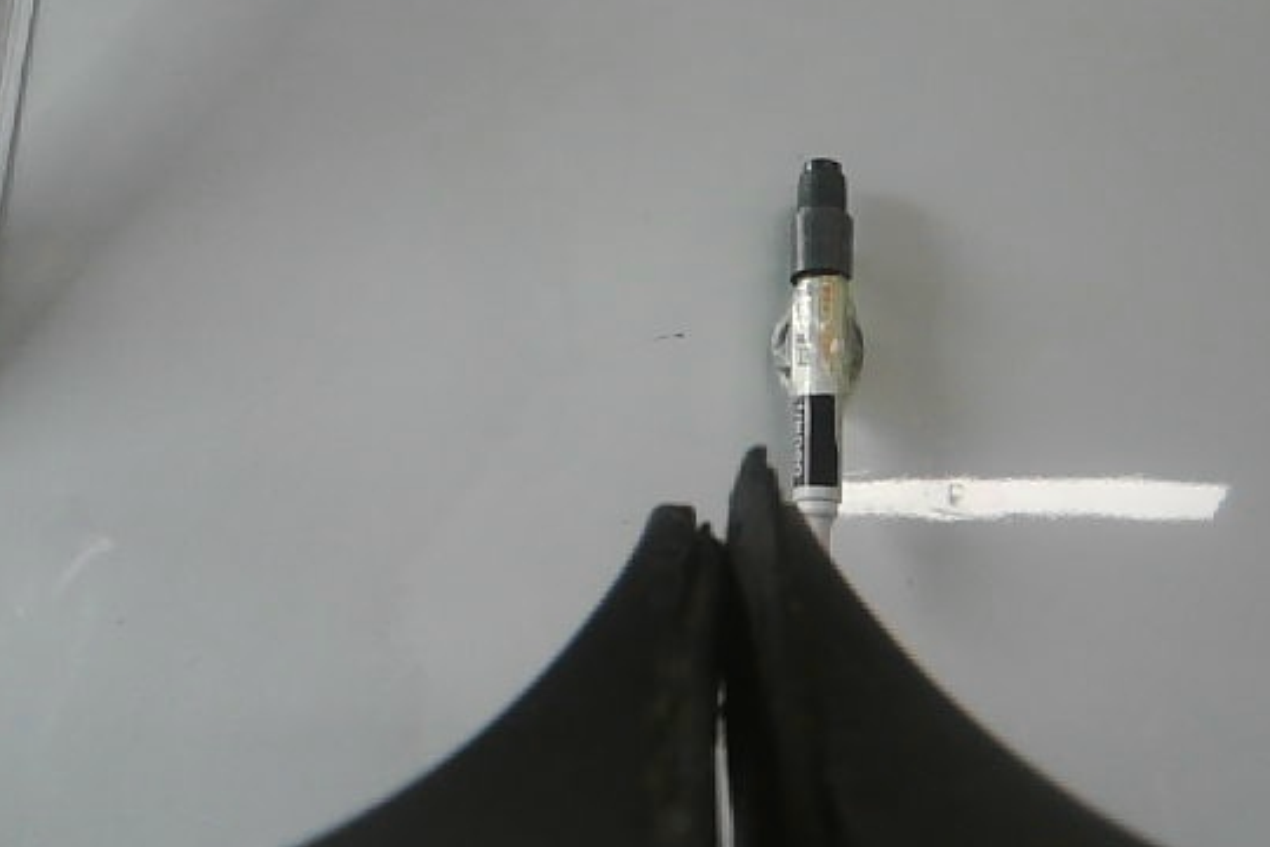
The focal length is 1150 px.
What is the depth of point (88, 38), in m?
0.419
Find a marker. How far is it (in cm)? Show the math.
Position in the image: (821, 342)
Edges: (772, 350), (864, 350)
Size in pixels = 864 - 772 = 92 px
Physical size: about 3.1 cm
Depth = focal length * physical size / size in pixels = 1150 * 3.1 / 92 = 38.8 cm
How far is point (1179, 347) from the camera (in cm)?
38.3
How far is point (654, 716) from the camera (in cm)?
7.9
